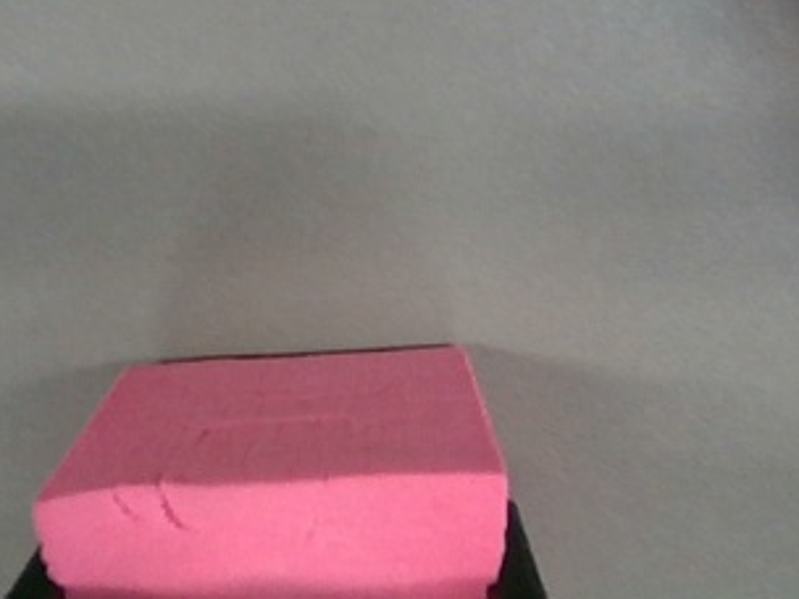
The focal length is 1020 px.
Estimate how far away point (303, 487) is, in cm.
12.6
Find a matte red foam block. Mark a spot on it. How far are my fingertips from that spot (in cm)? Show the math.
Where the fingertips would meet: at (288, 547), depth: about 16.4 cm
Matte red foam block: at (272, 529), depth: about 12.7 cm
Forward = object depth - fingertip depth = 12.7 - 16.4 = -3.7 cm
Right of the fingertips: about 0.0 cm
Down from the fingertips: about -1.6 cm
Distance = sqrt(forward^2 + right^2 + down^2) = sqrt((-3.7)^2 + 0.0^2 + (-1.6)^2) = 4.0 cm
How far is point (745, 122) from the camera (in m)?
0.181
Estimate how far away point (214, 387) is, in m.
0.169
